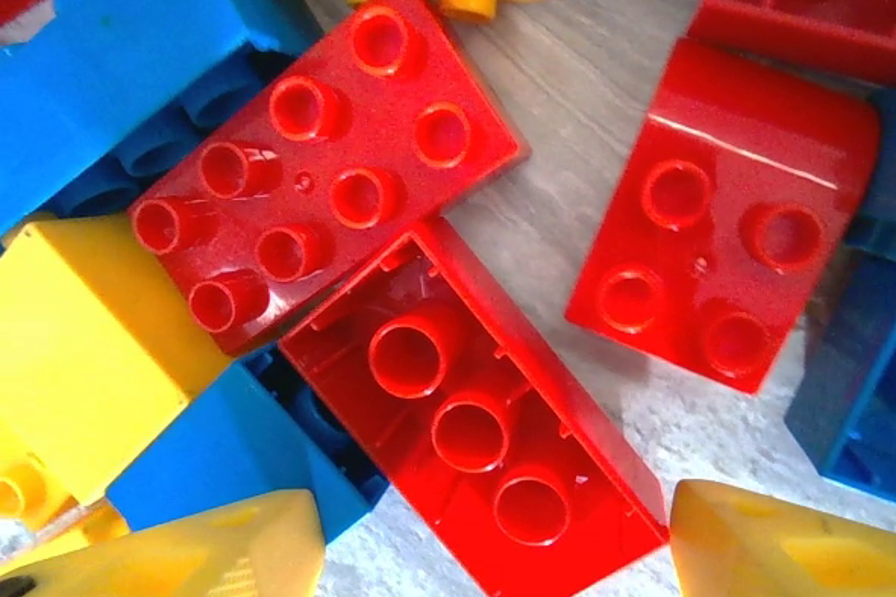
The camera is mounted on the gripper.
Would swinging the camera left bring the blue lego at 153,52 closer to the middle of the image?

Yes.

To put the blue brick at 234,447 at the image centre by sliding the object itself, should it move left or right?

Right.

